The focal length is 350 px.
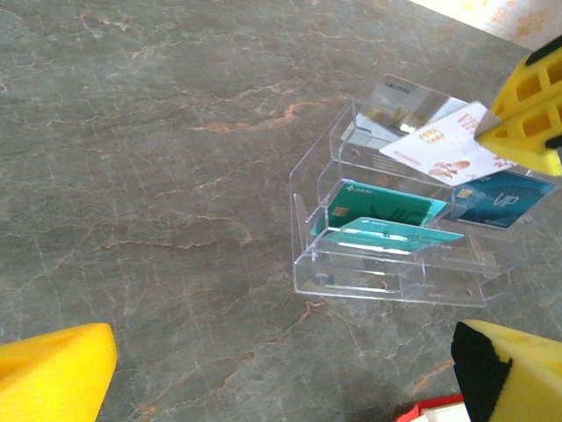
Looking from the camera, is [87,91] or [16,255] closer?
[16,255]

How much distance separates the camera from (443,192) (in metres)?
0.26

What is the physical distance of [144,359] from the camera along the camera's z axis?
0.20 meters

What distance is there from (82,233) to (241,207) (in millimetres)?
109

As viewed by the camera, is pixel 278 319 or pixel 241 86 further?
pixel 241 86

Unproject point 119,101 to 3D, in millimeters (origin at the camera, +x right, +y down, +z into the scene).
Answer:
(-122, -86, 267)

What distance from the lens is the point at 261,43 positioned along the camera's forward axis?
1.179 feet

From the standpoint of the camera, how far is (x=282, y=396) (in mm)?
222

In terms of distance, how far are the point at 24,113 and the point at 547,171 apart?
313 millimetres

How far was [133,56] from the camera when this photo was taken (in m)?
0.29

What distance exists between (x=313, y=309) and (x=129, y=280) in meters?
0.13

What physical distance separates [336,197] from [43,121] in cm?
20.8

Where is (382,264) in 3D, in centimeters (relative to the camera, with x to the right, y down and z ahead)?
(9.0, 4.5, 29.4)

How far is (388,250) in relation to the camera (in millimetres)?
259

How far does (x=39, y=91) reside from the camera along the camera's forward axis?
0.24 metres

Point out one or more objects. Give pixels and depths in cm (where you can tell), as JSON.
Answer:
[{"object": "clear tray", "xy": [303, 255]}, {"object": "white card", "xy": [436, 145], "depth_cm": 20.4}]

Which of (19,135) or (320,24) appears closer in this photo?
(19,135)

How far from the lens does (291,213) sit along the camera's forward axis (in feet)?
0.93
